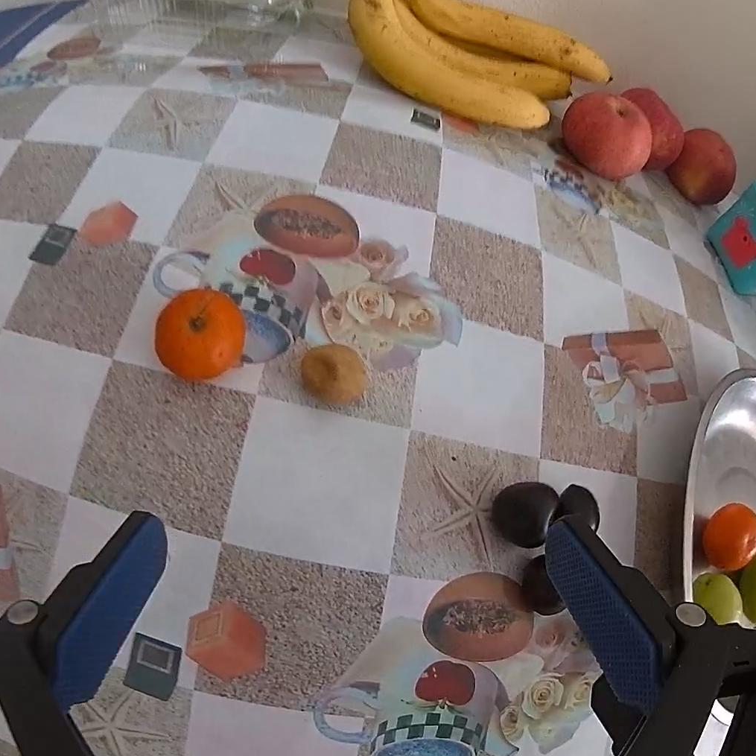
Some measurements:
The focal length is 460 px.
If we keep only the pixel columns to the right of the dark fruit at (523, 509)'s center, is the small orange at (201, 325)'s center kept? no
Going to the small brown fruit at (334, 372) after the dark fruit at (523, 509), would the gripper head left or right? left
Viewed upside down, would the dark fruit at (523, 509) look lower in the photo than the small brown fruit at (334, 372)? no
